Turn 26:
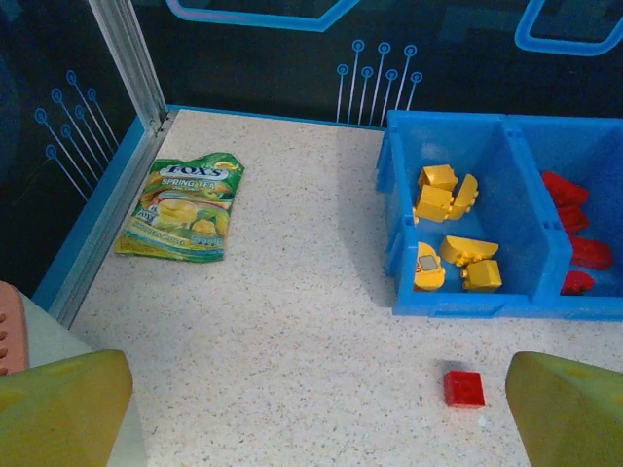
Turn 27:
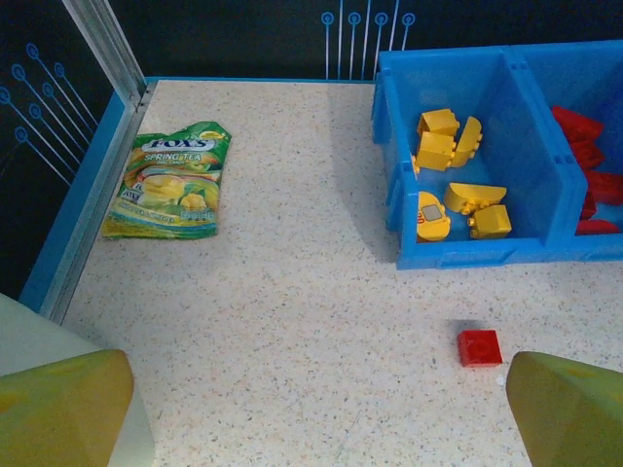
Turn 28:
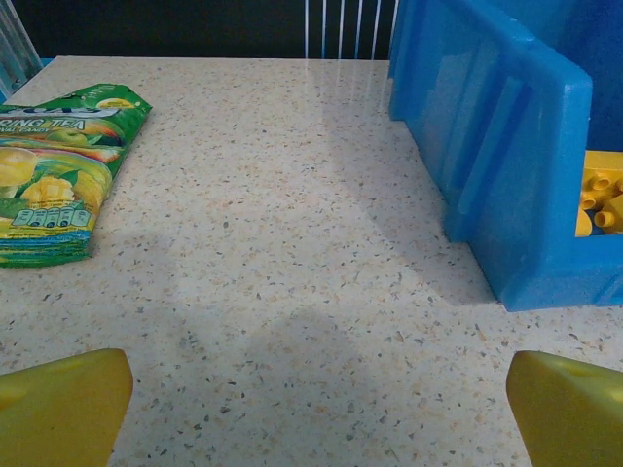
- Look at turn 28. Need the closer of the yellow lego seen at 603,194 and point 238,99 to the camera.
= yellow lego seen at 603,194
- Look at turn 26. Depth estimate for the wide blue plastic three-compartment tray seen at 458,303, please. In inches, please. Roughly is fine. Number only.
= 16
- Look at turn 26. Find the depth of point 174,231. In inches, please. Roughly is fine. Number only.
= 19
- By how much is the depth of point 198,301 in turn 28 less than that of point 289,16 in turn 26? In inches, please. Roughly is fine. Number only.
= 13
